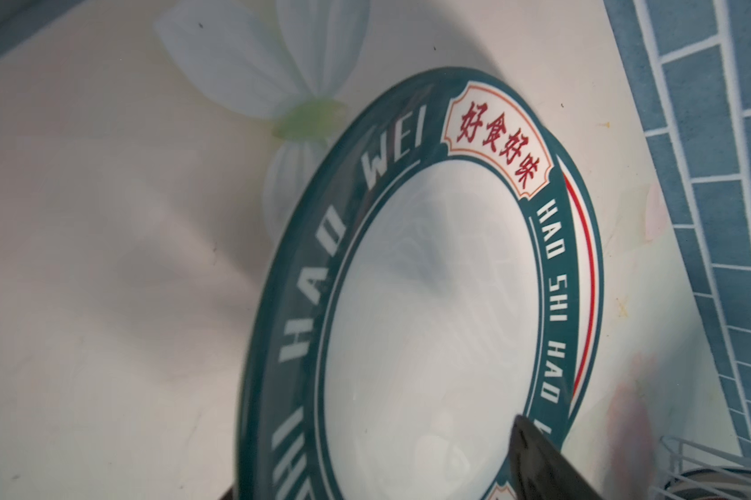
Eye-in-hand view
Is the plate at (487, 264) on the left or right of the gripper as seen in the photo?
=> Easy: right.
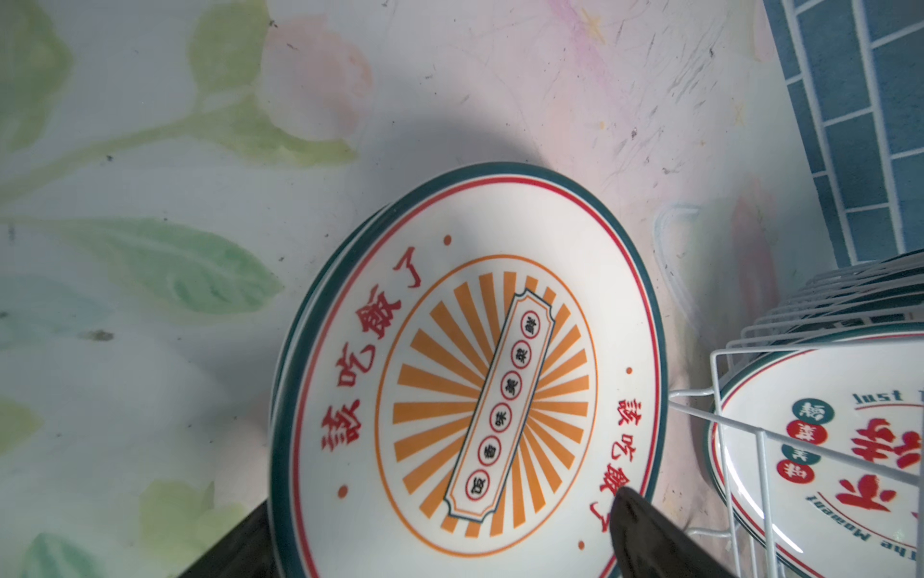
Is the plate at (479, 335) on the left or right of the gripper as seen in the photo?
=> Easy: right.
